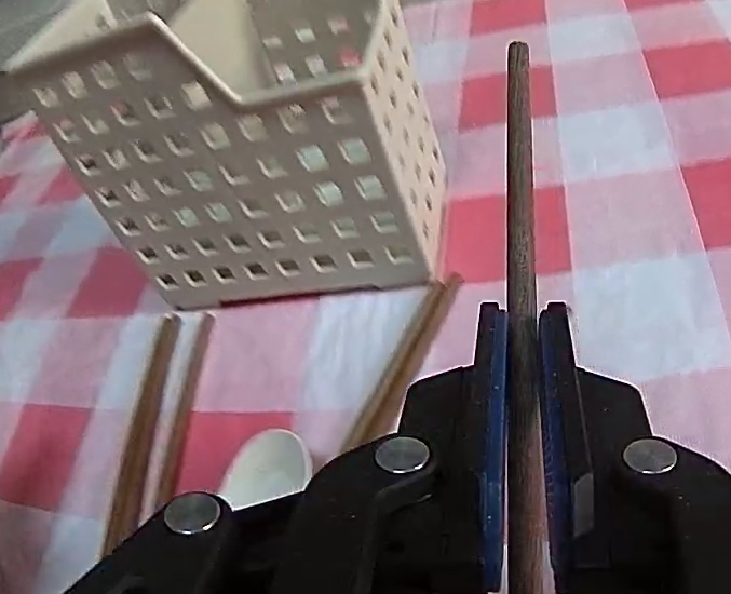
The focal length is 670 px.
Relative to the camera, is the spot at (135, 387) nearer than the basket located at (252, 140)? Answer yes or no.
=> No
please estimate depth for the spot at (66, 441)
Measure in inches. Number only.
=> 11.9
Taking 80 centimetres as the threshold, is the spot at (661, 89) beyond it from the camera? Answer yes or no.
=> No
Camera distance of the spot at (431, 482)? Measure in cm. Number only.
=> 8.3
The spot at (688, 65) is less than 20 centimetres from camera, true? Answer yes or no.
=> No
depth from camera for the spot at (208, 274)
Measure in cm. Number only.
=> 30.9
